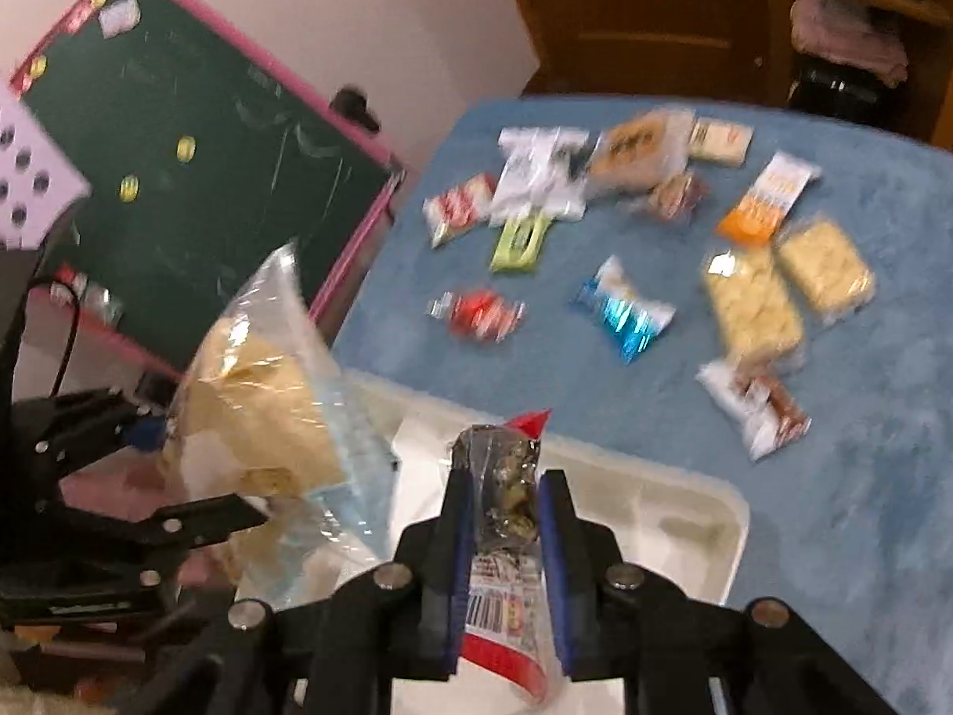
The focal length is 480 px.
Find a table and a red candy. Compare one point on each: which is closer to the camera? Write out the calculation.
Table: pixel (896, 446), depth ≈ 26.4 cm
Red candy: pixel (481, 313), depth ≈ 40.7 cm
Depths: 26.4 < 40.7
Answer: table
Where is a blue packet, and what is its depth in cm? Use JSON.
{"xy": [626, 309], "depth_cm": 37.1}
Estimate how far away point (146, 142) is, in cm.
50.5
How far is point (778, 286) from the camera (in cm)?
32.1
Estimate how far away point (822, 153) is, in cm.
38.1
